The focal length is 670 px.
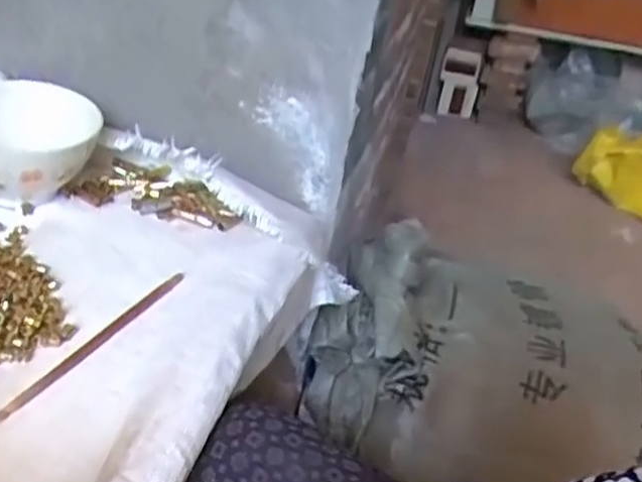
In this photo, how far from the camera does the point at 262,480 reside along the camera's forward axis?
16.48 inches

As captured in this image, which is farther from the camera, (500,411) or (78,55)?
(500,411)

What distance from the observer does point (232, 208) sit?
0.614m

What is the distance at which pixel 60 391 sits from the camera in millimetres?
431

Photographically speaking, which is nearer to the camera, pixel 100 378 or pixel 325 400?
pixel 100 378

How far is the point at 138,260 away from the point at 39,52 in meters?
0.246

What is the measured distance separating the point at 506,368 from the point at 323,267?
34.9 cm

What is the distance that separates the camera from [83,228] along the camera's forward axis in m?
0.588

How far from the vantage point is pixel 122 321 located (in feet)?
1.627

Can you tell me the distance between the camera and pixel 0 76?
2.118ft

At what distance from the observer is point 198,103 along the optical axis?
2.045 feet

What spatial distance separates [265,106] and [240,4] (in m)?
0.093

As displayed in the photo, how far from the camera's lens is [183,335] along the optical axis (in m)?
0.483

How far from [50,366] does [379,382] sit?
0.419 metres

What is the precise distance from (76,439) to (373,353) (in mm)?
417

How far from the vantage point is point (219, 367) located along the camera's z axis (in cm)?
46.5

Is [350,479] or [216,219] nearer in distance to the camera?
[350,479]

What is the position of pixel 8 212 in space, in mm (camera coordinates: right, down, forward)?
(-281, -26, 591)

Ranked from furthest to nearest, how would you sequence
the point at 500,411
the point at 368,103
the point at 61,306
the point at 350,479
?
1. the point at 500,411
2. the point at 368,103
3. the point at 61,306
4. the point at 350,479

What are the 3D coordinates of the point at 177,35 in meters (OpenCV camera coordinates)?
(-0.123, -0.176, 0.573)

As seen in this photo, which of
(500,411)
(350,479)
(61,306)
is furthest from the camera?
(500,411)

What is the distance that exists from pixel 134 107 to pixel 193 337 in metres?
0.275

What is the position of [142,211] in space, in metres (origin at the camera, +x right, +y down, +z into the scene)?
(-0.166, -0.028, 0.616)
